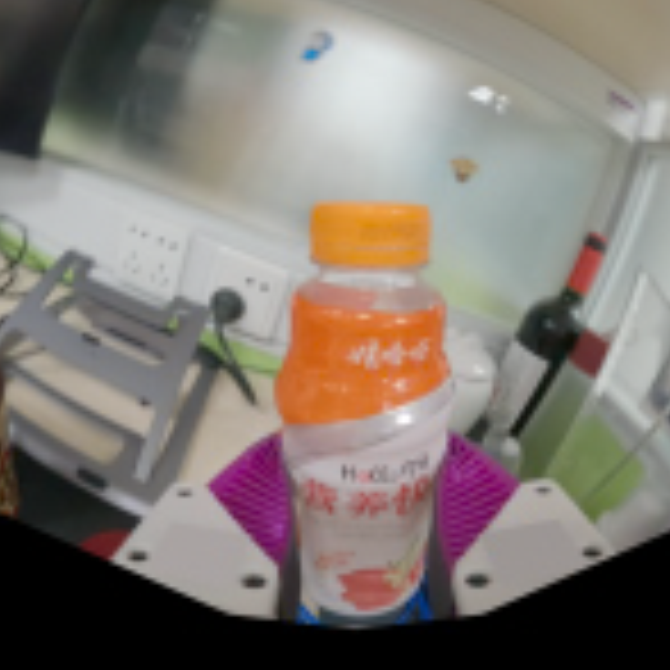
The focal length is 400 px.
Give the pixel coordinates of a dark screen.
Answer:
(6,34)

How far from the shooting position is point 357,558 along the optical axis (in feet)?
0.392

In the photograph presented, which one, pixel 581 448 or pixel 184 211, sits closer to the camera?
pixel 581 448

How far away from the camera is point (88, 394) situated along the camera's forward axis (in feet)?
1.021

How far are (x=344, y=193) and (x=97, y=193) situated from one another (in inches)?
11.11

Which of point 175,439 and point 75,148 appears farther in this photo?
point 75,148

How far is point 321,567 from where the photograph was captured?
0.127 metres

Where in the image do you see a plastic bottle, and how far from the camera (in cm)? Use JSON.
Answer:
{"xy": [366, 398], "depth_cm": 9.7}

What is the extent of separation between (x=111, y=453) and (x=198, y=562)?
253mm

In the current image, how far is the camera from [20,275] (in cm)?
38.8

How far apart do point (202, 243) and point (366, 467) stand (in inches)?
13.44

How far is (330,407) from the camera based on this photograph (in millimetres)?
99

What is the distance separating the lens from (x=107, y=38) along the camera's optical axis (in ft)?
1.001

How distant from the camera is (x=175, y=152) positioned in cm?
37.4

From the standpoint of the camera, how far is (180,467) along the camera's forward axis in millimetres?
282

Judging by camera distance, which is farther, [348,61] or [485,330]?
[485,330]

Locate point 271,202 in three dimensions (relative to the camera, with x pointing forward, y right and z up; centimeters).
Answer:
(39.7, -6.8, 13.6)

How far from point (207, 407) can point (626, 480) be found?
0.365 meters

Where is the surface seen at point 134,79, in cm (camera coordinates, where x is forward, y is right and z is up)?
(33.3, -23.2, 27.0)
